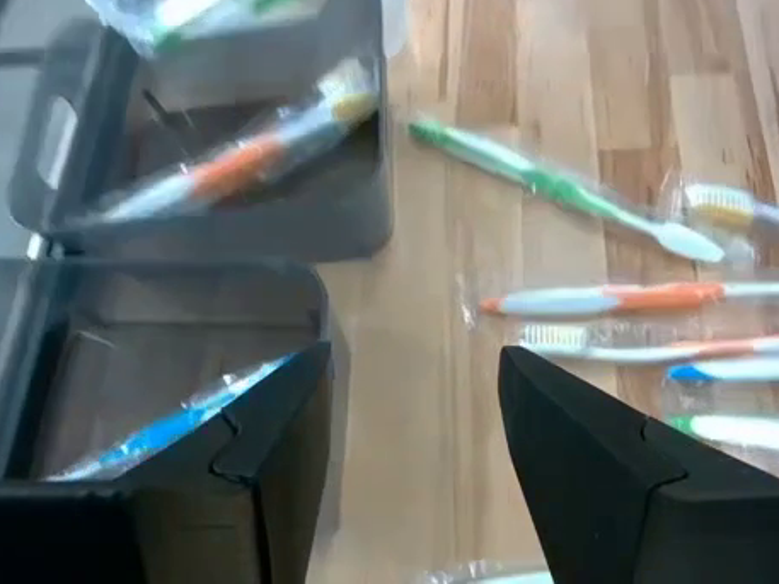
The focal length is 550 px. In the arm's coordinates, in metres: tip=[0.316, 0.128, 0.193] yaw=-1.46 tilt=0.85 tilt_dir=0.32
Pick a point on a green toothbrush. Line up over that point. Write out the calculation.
Green toothbrush: pixel (771, 433)
Where the gripper would land: (484, 490)
Error right in the image ≈ 0.135 m
Error up in the image ≈ 0.022 m
Image right, in the arm's axes = (cos(yaw), sin(yaw)) = (cos(-1.46), sin(-1.46)) = (0.111, -0.994)
Image up, in the arm's axes = (-sin(yaw), cos(yaw)) = (0.994, 0.111)
Move = error right · image right + error up · image up = 0.135 · (0.111, -0.994) + 0.022 · (0.994, 0.111) = (0.037, -0.132) m
New position = tip + move = (0.316, 0.128) + (0.037, -0.132) = (0.353, -0.004) m
Distance to move = √(0.037² + (-0.132)²) = 0.137 m
Lined up before moving (within 0.02 m)? 0.137 ≥ 0.02, so no
